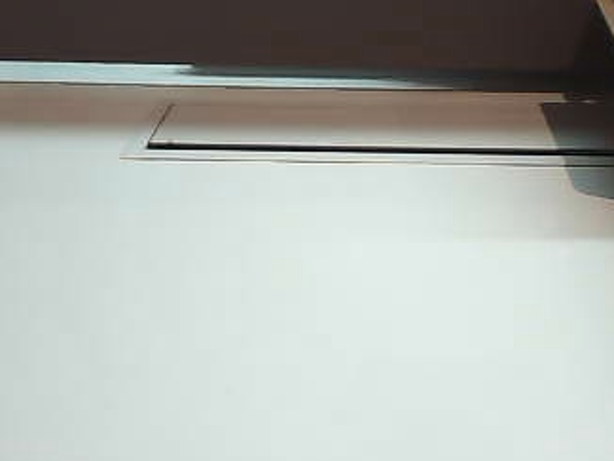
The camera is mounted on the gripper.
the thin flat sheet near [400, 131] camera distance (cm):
64.4
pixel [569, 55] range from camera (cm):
69.7
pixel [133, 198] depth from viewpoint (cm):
55.3
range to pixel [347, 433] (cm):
35.2
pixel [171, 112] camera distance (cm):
68.7
